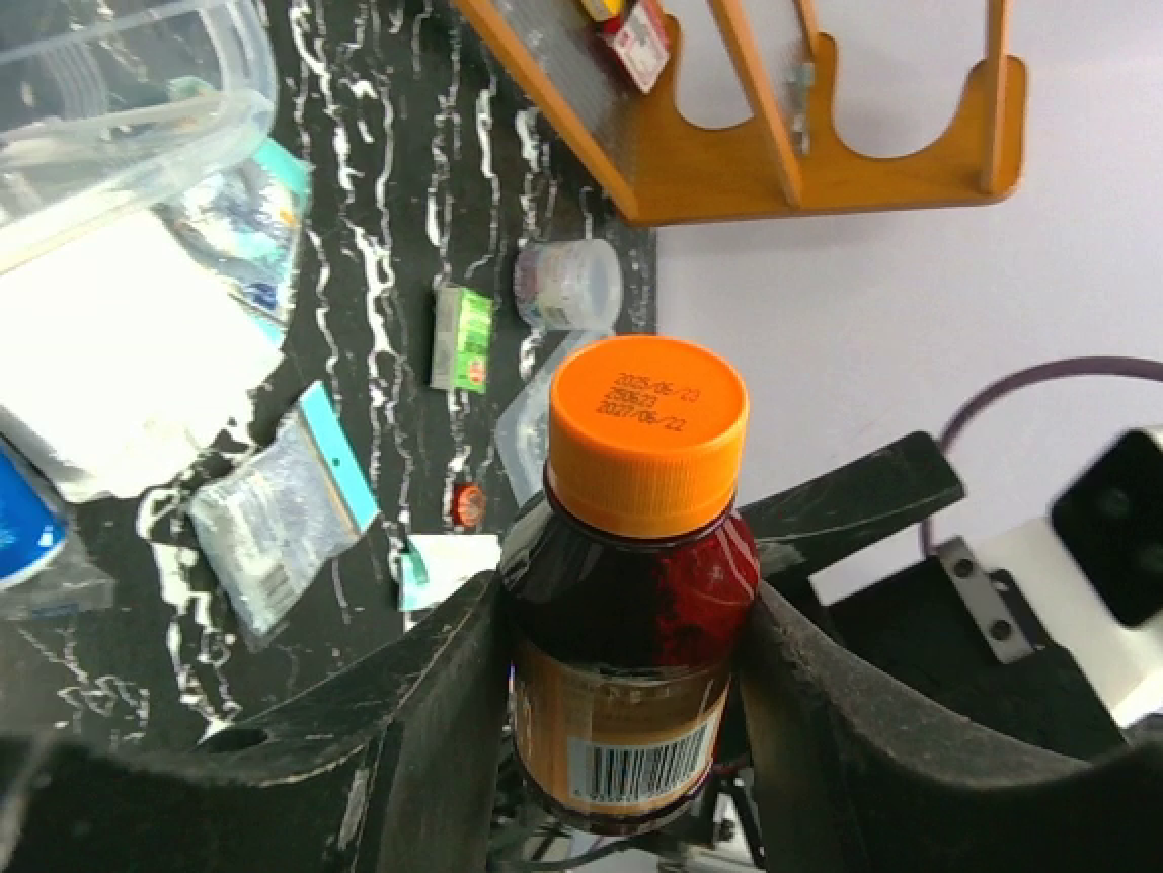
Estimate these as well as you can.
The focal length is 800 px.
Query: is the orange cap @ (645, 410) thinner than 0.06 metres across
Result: yes
